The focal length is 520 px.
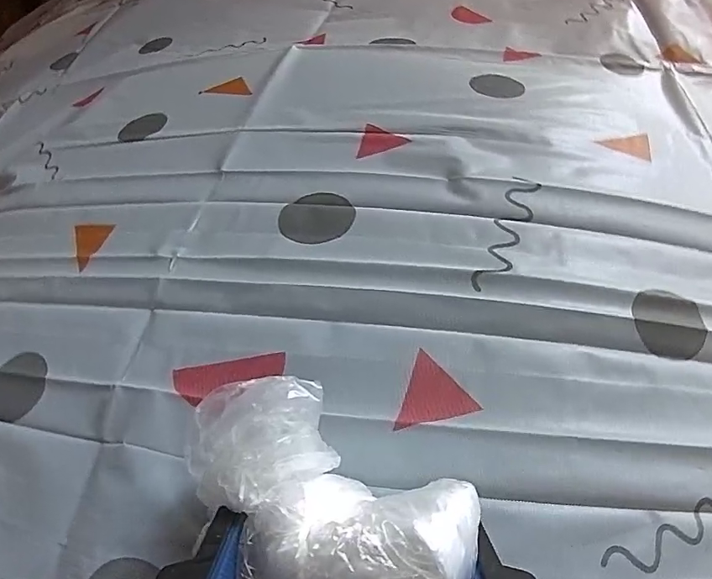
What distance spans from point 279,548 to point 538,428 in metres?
0.085

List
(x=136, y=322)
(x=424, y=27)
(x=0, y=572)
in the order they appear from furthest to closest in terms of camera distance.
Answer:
(x=424, y=27), (x=136, y=322), (x=0, y=572)

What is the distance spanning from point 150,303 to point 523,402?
0.443 ft

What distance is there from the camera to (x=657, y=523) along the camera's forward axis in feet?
0.382

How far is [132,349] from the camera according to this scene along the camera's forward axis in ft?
0.557

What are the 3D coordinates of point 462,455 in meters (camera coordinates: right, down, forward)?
(0.030, 0.045, 0.137)

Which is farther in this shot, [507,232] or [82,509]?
[507,232]

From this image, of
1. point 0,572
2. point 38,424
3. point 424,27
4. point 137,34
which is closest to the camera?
point 0,572

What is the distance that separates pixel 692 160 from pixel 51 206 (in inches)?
12.84

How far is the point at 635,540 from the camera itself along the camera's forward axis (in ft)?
0.375

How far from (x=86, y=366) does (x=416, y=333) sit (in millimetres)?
117

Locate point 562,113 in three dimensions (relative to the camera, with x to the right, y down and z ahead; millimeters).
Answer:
(107, -96, 245)

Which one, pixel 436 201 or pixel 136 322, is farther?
pixel 436 201

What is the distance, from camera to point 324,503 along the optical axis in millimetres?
96

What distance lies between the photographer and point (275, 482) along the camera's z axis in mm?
102

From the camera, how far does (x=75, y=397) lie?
0.521 ft

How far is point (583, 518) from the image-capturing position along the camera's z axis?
4.76 inches

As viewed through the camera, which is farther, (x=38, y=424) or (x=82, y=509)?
(x=38, y=424)

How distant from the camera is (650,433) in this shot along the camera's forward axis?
0.440 ft

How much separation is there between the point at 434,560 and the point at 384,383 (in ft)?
0.239

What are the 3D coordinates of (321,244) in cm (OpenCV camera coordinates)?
(-1.3, -1.7, 19.3)

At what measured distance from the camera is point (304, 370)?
15.9cm

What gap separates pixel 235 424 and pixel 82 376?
0.086m
